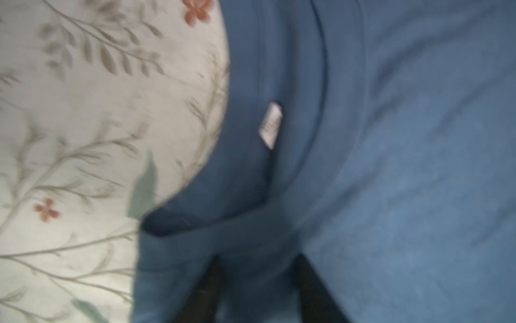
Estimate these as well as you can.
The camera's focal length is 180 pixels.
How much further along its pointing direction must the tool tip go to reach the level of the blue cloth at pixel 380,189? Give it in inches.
0.6in

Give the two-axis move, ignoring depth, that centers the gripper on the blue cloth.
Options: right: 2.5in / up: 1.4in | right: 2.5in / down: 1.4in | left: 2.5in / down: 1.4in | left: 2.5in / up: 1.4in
right: 2.5in / up: 1.4in

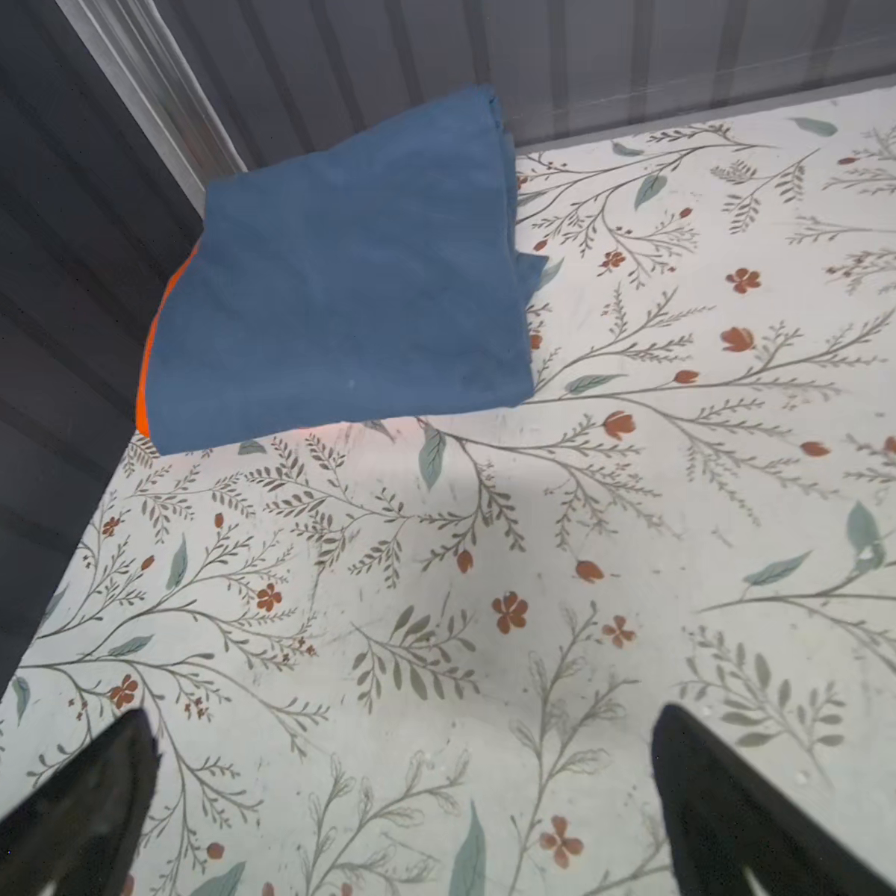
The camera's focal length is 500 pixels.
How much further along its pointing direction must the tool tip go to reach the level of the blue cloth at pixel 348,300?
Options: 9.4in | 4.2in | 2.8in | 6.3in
9.4in

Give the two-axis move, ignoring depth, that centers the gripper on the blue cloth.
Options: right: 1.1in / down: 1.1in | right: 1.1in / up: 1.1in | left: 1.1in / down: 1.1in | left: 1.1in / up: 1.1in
left: 1.1in / up: 1.1in

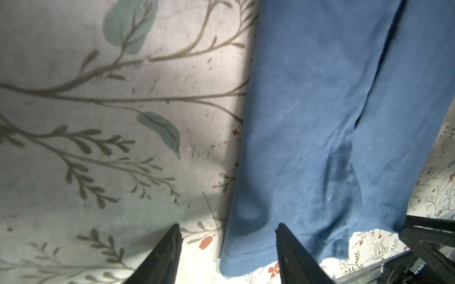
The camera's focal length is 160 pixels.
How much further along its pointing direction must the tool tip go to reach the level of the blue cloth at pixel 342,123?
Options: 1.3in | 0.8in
1.3in

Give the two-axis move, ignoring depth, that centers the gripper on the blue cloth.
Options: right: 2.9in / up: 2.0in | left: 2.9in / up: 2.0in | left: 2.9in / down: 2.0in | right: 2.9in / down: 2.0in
right: 2.9in / up: 2.0in

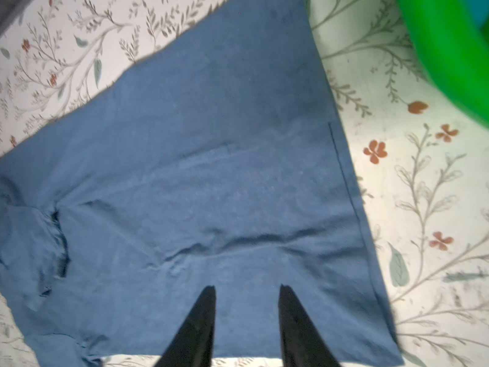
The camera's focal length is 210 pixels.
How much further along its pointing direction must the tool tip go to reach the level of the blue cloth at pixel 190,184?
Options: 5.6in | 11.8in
5.6in

